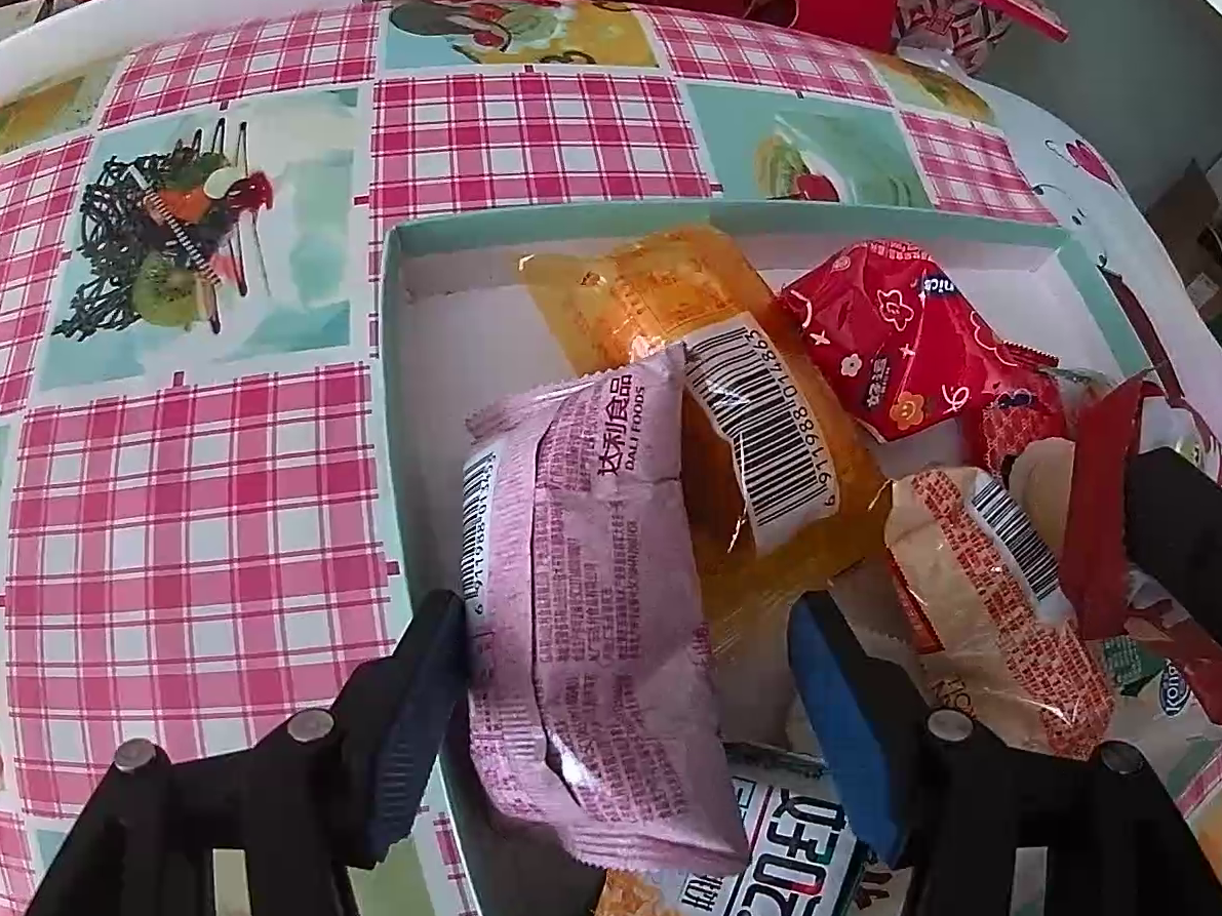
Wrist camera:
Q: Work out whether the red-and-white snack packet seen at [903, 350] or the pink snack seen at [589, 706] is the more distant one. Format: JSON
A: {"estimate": "red-and-white snack packet"}
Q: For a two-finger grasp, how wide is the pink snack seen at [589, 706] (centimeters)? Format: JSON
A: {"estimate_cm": 4.2}
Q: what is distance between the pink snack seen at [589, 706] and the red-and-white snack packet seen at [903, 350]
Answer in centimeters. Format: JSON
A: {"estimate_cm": 12.0}
